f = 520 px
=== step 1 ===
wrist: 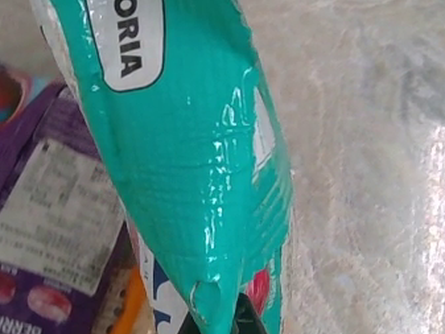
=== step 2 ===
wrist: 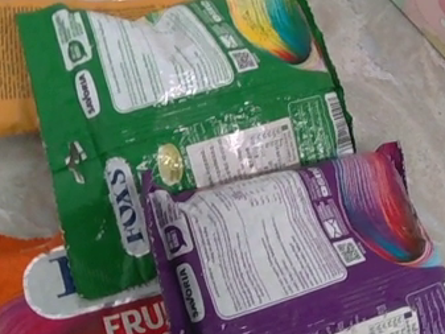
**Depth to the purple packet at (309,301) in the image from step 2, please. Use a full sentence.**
The distance from the camera to the purple packet at (309,301) in the image from step 2 is 0.209 m.

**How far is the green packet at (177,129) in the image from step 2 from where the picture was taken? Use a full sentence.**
The camera's distance to the green packet at (177,129) in the image from step 2 comes out to 0.234 m.

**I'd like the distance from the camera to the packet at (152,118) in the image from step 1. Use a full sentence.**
The packet at (152,118) in the image from step 1 lies at roughly 0.078 m from the camera.

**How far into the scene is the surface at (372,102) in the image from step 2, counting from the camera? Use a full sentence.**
Relative to the camera, the surface at (372,102) in the image from step 2 sits at a depth of 0.325 m.

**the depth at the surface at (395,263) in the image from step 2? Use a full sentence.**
From the lens, the surface at (395,263) in the image from step 2 is about 0.233 m away.

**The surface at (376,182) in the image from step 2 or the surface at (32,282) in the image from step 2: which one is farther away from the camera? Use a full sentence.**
Of the two, the surface at (376,182) in the image from step 2 and the surface at (32,282) in the image from step 2, the farther is the surface at (376,182) in the image from step 2.

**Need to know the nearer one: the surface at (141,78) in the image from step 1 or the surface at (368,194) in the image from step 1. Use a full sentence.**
Of the surface at (141,78) in the image from step 1 and the surface at (368,194) in the image from step 1, the lower depth value goes to the surface at (141,78) in the image from step 1.

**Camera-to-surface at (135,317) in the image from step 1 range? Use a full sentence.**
The surface at (135,317) in the image from step 1 sits 0.228 m from the camera.

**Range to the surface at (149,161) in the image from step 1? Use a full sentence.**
The distance between the lens and the surface at (149,161) in the image from step 1 is 0.079 m.

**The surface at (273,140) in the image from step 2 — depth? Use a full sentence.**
The estimated depth of the surface at (273,140) in the image from step 2 from the camera is 0.253 m.

